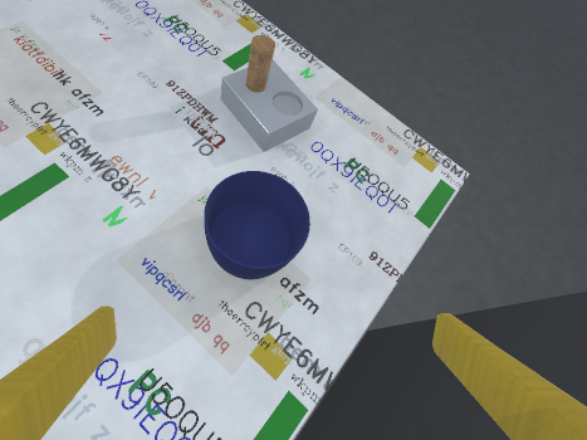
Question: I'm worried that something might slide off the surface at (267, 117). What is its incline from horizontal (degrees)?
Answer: 1 deg.

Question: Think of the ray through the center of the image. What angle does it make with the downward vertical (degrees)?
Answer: 29 deg.

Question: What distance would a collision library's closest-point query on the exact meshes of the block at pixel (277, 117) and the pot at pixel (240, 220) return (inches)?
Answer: 3 inches.

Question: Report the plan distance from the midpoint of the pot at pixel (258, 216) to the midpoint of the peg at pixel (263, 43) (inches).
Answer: 8 inches.

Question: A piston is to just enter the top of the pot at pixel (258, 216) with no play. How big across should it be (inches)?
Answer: 4 inches.

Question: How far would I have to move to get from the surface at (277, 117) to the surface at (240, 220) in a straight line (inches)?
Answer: 5 inches.

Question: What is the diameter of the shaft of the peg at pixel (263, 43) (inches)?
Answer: 1 inch.

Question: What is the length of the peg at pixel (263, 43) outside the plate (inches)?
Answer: 2 inches.

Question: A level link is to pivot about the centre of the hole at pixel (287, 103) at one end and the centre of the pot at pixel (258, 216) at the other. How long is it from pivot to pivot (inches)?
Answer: 7 inches.

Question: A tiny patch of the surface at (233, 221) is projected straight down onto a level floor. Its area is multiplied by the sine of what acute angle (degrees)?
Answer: 90 deg.

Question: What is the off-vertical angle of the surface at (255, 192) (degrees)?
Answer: 6 deg.

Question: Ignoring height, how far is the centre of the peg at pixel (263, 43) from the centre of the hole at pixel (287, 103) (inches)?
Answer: 2 inches.

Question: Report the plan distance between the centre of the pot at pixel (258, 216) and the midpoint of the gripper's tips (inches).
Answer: 5 inches.

